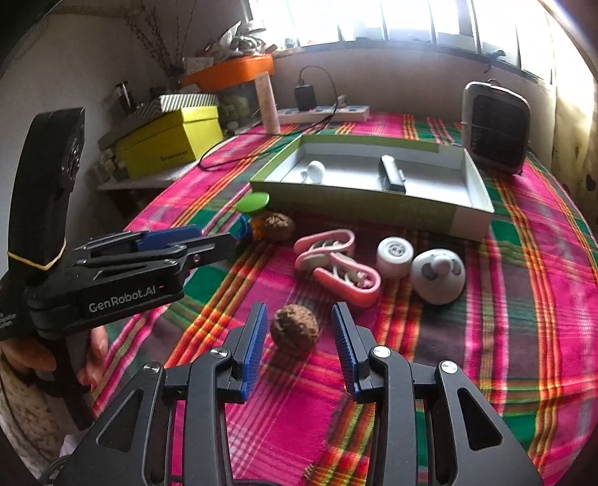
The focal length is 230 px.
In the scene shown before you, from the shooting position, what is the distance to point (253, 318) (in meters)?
0.102

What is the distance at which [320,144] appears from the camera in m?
0.314

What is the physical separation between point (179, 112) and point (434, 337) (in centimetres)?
54.9

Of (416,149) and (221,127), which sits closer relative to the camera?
(416,149)

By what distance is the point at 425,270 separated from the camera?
5.47 inches

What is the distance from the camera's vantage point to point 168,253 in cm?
10.9

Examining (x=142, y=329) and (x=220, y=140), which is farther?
(x=220, y=140)

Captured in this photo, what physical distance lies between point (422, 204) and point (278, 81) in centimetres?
70.0

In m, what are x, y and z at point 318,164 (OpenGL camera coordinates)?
(0.025, 0.100, -0.255)

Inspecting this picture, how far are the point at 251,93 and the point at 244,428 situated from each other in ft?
2.420

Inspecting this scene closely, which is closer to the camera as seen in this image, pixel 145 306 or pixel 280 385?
pixel 145 306

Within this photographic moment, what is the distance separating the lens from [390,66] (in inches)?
17.56

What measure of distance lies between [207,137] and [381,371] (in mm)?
574

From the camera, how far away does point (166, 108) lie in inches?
13.79

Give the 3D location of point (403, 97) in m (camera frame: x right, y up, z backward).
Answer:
(0.300, 0.434, -0.492)

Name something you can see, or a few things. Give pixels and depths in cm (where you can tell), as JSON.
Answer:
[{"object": "small white mushroom", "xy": [316, 169], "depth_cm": 25.4}, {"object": "open box tray", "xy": [373, 205], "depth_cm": 19.2}, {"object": "white cap", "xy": [394, 252], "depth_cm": 15.4}, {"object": "small heater", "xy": [496, 128]}]

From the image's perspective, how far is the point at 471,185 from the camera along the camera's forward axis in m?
0.199

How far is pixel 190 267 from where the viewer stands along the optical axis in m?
0.122
